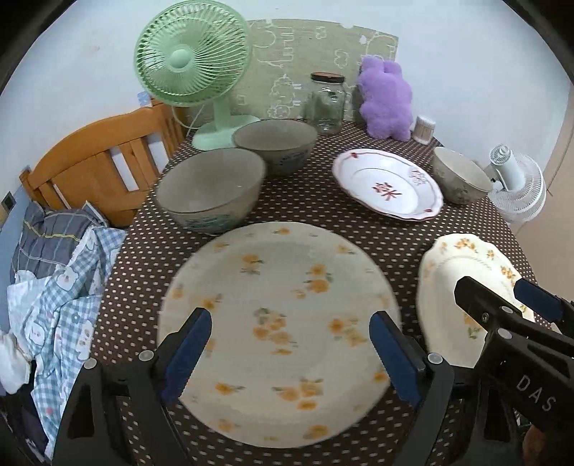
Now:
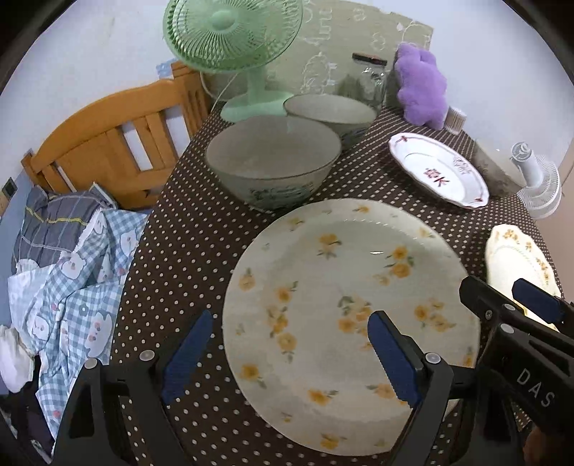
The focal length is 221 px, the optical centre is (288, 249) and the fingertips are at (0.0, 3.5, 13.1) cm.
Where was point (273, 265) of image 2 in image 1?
[200, 281]
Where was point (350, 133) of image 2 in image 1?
[287, 158]
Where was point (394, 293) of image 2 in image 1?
[310, 307]
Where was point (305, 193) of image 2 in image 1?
[233, 220]
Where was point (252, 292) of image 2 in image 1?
[182, 302]
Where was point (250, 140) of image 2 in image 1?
[190, 174]
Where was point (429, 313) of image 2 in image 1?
[344, 327]
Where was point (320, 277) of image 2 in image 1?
[241, 291]
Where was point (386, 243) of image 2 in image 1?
[306, 260]
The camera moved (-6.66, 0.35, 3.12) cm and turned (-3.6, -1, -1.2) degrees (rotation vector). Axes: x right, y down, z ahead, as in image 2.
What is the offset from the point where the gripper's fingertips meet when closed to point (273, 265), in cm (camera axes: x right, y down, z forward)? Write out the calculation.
Same point in image 1: (200, 281)
Lens distortion: too large to triangulate
Depth ≈ 16.2 cm
Right of the camera = (x - centre x) * depth / focal length = (273 - 288) * 16.2 / 221 = -1.1 cm
Down from the camera = (y - centre y) * depth / focal length = (265 - 249) * 16.2 / 221 = 1.2 cm
From the fingertips = (right, down, depth) - fingertips = (-1.1, 1.2, 16.2) - (0.0, 3.5, 13.1) = (-1.1, -2.3, 3.1) cm
Between the fingers? no
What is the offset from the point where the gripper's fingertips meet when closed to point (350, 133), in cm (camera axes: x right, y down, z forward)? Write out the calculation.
Same point in image 1: (287, 158)
Lens distortion: too large to triangulate
Depth ≈ 22.8 cm
Right of the camera ≈ 7.2 cm
Down from the camera ≈ -13.6 cm
From the fingertips = (right, down, depth) - fingertips = (7.2, -13.6, 22.8) - (0.0, 3.5, 13.1) = (7.2, -17.1, 9.7) cm
Between the fingers? no
